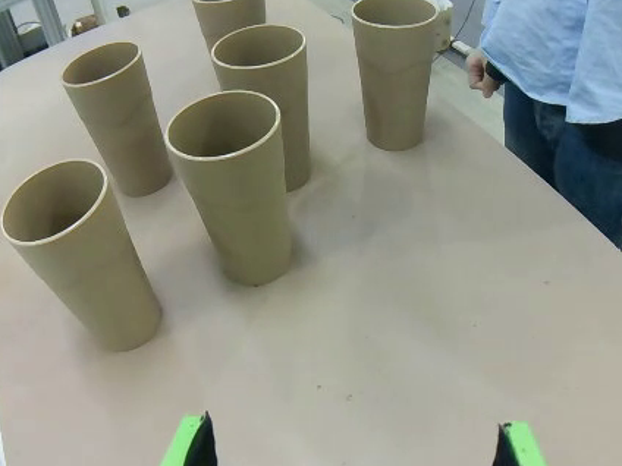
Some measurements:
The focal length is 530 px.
How far back from the lens is pixel (x=484, y=150)?
about 58.6cm
What's the length of the vector from pixel (x=43, y=120) to pixel (x=615, y=57)?
about 80.7cm
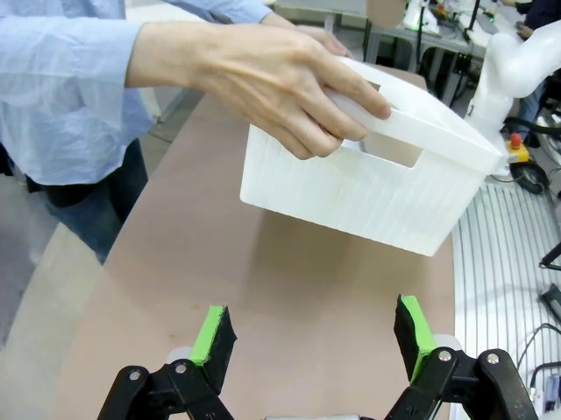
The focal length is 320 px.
How far back from the lens is pixel (x=265, y=359)?
about 41.9cm
What's the length of the vector from pixel (x=104, y=306) to pixel (x=169, y=189)?
about 25.8cm
